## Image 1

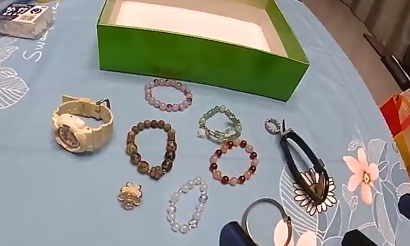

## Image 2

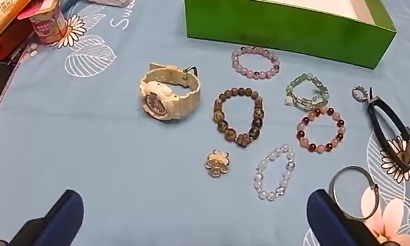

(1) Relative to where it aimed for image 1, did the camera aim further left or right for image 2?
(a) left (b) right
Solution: a
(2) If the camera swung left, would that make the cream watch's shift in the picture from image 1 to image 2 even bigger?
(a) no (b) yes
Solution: b
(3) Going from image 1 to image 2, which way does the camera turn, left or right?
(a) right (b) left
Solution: b
